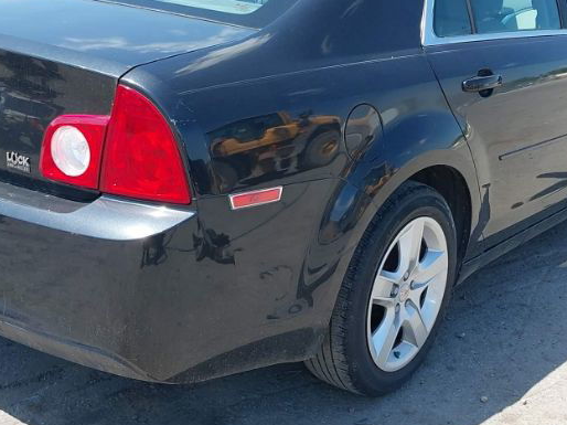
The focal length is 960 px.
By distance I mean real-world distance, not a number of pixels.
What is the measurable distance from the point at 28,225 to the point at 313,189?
855 millimetres

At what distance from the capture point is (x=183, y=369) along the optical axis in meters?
2.83

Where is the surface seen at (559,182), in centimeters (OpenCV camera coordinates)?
(131, -14, 453)

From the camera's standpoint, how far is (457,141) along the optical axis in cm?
354

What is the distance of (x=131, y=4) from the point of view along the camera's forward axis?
3.32m

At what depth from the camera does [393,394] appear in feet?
11.9

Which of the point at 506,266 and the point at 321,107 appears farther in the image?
the point at 506,266

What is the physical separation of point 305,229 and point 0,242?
2.98ft

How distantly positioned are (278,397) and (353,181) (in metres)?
0.96

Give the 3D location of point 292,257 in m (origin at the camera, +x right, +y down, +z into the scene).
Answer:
(0.03, 0.14, 2.96)

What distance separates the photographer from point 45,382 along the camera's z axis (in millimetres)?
3545

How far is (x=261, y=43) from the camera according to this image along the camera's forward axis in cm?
295

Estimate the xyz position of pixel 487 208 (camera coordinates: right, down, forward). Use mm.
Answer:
(831, -18, 3902)

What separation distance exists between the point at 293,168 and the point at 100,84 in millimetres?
620

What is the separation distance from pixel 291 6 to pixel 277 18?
0.29ft

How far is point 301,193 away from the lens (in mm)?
2924

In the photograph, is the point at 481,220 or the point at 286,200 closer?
the point at 286,200

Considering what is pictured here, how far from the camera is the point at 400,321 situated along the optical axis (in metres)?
3.56

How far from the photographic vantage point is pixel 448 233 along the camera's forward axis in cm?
365

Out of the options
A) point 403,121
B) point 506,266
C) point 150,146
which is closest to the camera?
point 150,146

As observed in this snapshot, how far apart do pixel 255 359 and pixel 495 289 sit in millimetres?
2038

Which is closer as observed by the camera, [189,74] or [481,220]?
[189,74]

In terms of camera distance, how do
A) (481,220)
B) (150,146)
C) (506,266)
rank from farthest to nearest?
(506,266), (481,220), (150,146)
